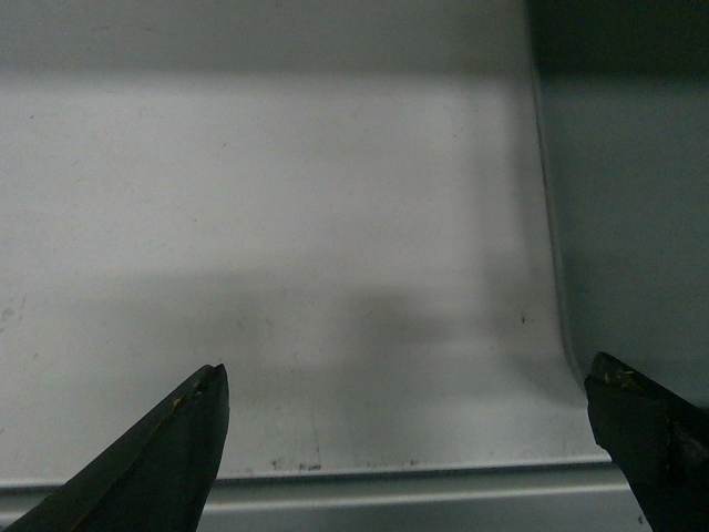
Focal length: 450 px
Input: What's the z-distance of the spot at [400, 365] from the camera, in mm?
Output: About 150 millimeters.
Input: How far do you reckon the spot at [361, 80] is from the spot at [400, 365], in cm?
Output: About 11.5 centimeters.
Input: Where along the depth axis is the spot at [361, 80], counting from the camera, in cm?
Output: About 18.1 centimeters.
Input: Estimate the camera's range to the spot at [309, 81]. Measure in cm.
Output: About 17.9 centimeters.
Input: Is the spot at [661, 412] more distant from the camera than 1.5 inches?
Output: Yes.
